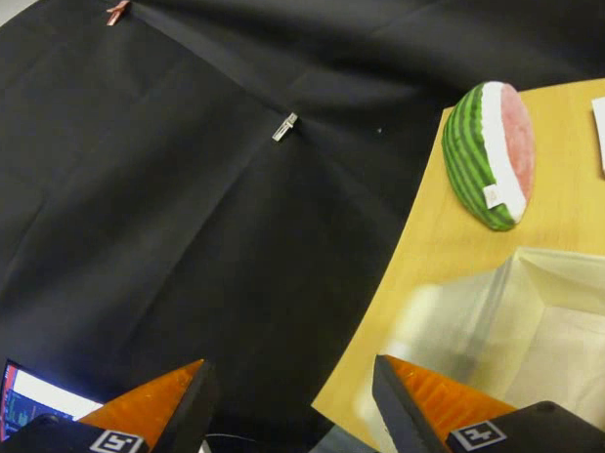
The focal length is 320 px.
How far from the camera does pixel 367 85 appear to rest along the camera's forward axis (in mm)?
758

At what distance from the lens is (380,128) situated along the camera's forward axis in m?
0.87

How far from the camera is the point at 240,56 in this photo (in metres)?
0.78

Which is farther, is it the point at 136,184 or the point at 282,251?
the point at 282,251

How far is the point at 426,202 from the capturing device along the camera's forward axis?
615 millimetres

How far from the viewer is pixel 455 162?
462 mm

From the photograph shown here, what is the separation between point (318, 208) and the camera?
0.95 m

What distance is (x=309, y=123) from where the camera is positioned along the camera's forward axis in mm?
917

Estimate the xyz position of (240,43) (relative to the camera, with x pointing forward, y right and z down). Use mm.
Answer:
(738, -166, -582)

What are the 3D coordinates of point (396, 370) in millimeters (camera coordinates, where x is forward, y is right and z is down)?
(124, 42, 72)

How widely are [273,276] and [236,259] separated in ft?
0.40

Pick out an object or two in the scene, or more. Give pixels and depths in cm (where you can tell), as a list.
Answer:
- wooden table (570, 222): 34.0 cm
- box (599, 339)
- watermelon slice toy (490, 155): 39.4 cm

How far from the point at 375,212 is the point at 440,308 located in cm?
62.4

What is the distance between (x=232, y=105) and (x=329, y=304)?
73.9cm

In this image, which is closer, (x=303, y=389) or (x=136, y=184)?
(x=136, y=184)

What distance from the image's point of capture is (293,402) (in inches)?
35.16

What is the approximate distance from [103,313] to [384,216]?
0.92 meters

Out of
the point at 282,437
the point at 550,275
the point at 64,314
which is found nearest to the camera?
the point at 550,275
